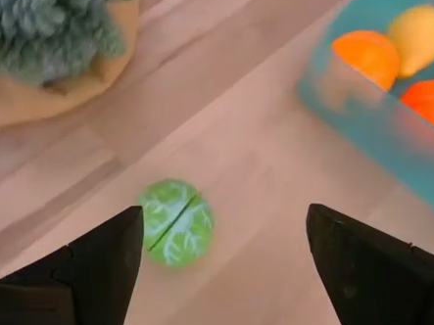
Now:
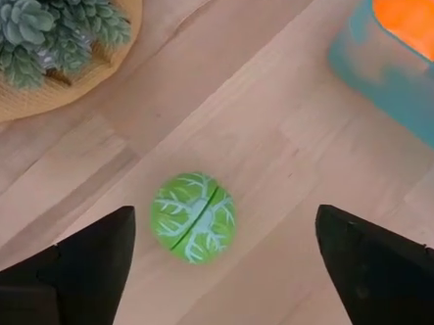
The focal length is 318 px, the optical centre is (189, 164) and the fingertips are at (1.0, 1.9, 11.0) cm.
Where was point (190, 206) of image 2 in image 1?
[170, 206]
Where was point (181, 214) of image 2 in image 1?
[161, 213]
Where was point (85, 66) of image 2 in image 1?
[82, 76]
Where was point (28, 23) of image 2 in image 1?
[44, 13]
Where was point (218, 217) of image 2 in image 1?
[196, 219]
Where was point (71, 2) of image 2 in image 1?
[78, 11]
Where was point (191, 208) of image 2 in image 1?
[170, 208]
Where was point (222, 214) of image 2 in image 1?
[200, 217]
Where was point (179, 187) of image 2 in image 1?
[161, 190]
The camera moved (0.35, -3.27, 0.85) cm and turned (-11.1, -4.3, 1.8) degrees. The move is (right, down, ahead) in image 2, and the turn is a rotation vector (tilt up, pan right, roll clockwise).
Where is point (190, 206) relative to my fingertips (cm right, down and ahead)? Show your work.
Same point in image 1: (170, 206)
Lens distortion: small
With the camera's turn undone = (170, 206) rotated by (11.1, 4.3, -1.8) degrees = (194, 144)
Shift in y = 144 - 206 = -62 px
Pixels from centre = 144 - 164 = -20 px
Depth = (focal length * move down - pixels from centre * move ahead) / shift = (318 * (-3.27) - (-20) * 0.85) / (-62) = (-1039.86 - (-17)) / (-62) = -1022.86 / (-62) = 16.5 cm
Right of the camera = (x - centre x) * depth / focal length = (190 - 189) * 16.5 / 318 = 0.1 cm
Down from the camera = (y - centre y) * depth / focal length = (206 - 164) * 16.5 / 318 = 2.2 cm
From the fingertips = (right, down, depth) - fingertips = (0.1, 2.2, 16.5) - (1.0, 1.9, 11.0) = (-0.9, 0.3, 5.5) cm
Would the fingertips close on that exact spot? no
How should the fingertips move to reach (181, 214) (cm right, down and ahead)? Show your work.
Same point in image 1: (161, 213)
Lens distortion: small
With the camera's turn undone = (161, 213) rotated by (11.1, 4.3, -1.8) degrees = (186, 151)
Shift in y = 151 - 214 = -63 px
Pixels from centre = 151 - 164 = -13 px
Depth = (focal length * move down - pixels from centre * move ahead) / shift = (318 * (-3.27) - (-13) * 0.85) / (-63) = (-1039.86 - (-11.05)) / (-63) = -1028.81 / (-63) = 16.3 cm
Right of the camera = (x - centre x) * depth / focal length = (181 - 189) * 16.3 / 318 = -0.4 cm
Down from the camera = (y - centre y) * depth / focal length = (214 - 164) * 16.3 / 318 = 2.6 cm
From the fingertips = (right, down, depth) - fingertips = (-0.4, 2.6, 16.3) - (1.0, 1.9, 11.0) = (-1.4, 0.7, 5.3) cm
Would the fingertips close on that exact spot? no
